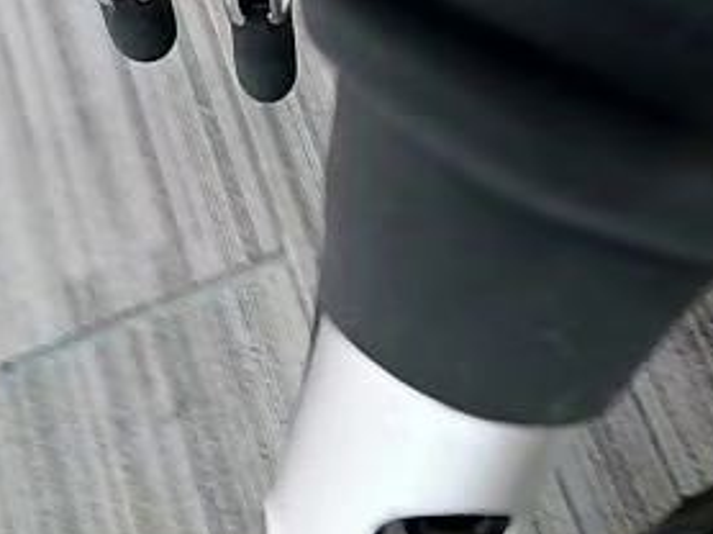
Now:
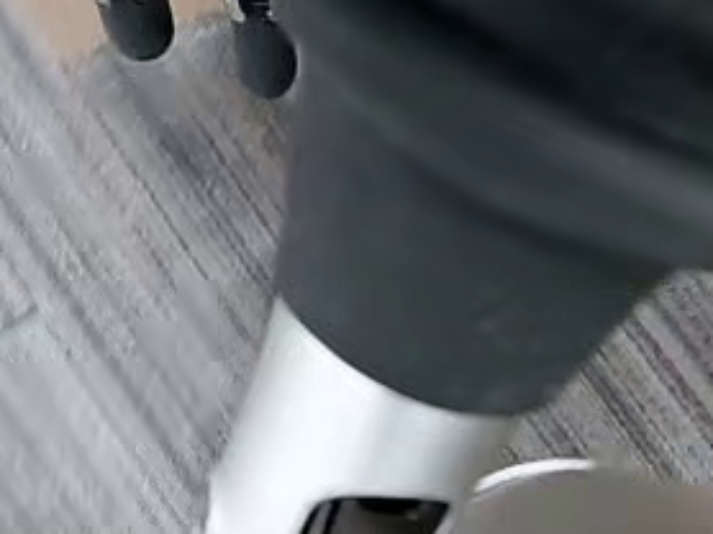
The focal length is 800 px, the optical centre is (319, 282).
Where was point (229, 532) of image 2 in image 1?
on the gripper
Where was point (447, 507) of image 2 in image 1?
on the gripper
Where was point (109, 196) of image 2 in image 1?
hidden
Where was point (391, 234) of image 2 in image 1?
on the gripper
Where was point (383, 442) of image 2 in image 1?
on the gripper
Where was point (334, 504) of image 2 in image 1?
on the gripper
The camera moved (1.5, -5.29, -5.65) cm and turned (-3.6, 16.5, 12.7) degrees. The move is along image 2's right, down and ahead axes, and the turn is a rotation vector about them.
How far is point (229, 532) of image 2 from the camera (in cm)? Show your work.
Same point in image 1: it moves with the camera, so can't triangulate
Depth ~ 8.8 cm
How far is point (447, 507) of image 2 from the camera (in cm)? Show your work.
Same point in image 1: it moves with the camera, so can't triangulate
Depth ~ 8.1 cm
